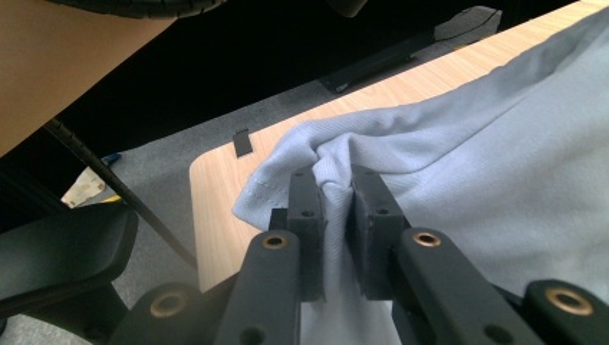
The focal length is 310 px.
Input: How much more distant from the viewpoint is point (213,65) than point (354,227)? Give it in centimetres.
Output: 119.4 centimetres
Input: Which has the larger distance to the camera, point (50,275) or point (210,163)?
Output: point (210,163)
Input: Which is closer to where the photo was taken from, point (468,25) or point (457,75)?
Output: point (457,75)
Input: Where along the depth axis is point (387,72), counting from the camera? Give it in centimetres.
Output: 160.0 centimetres
